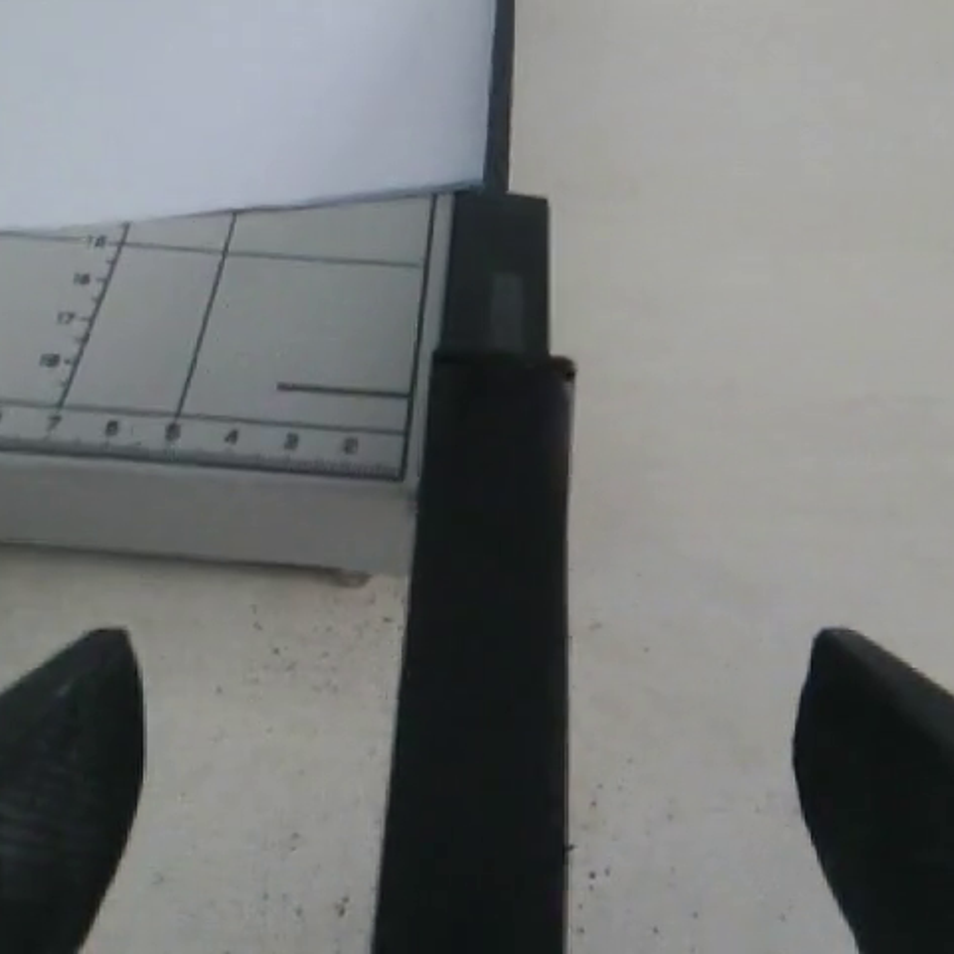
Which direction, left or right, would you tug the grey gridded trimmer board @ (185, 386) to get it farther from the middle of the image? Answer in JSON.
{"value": "left"}

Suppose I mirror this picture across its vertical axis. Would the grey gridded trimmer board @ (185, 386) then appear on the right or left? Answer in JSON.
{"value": "right"}

